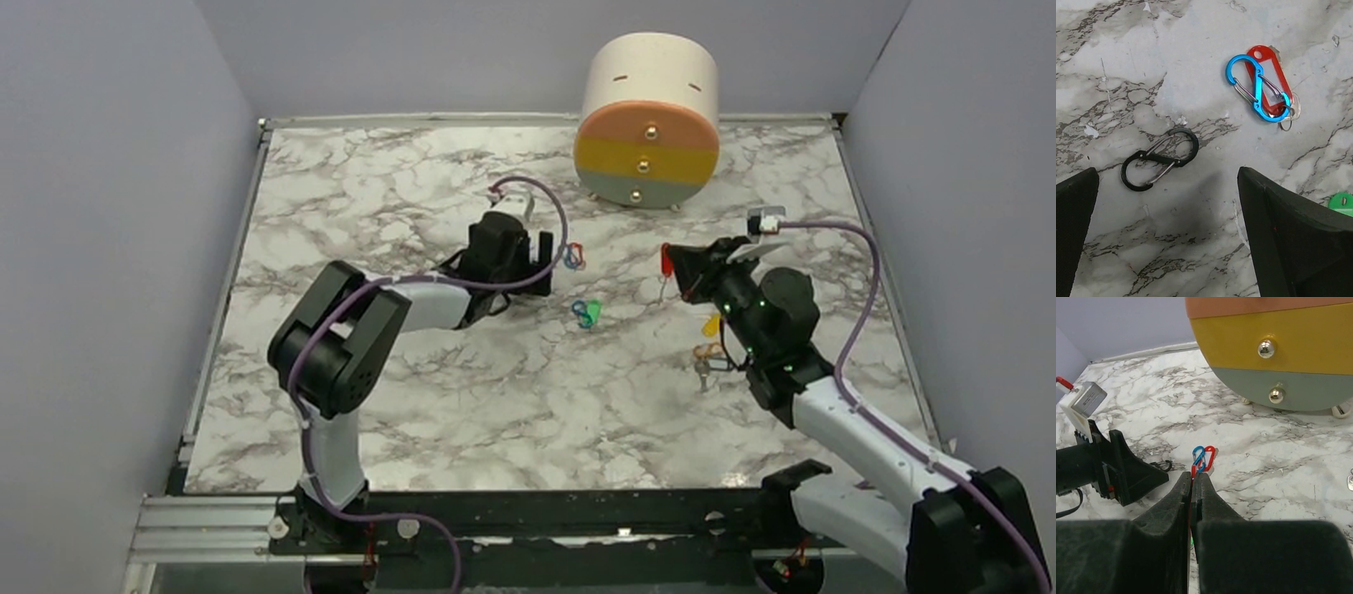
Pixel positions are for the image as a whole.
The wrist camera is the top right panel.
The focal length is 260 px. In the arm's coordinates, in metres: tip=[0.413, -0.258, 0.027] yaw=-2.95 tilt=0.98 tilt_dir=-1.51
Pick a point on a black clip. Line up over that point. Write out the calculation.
Black clip: pixel (1160, 158)
Going straight down, the gripper lands at: (1165, 172)
Gap right in the picture: about -0.003 m
Gap up in the picture: about 0.009 m
Picture right, in the arm's axes = (cos(yaw), sin(yaw)) = (cos(-2.95), sin(-2.95)) = (-0.982, -0.190)
Picture up, in the arm's axes = (-sin(yaw), cos(yaw)) = (0.190, -0.982)
Move = gap right * picture right + gap up * picture up = -0.003 * (-0.982, -0.190) + 0.009 * (0.190, -0.982) = (0.005, -0.008) m
Target = tip + move = (0.413, -0.258) + (0.005, -0.008) = (0.418, -0.266) m
Length of the move = sqrt(0.005^2 + (-0.008)^2) = 0.009 m
Lined up before moving (within 0.02 m)? 0.009 < 0.02, so yes
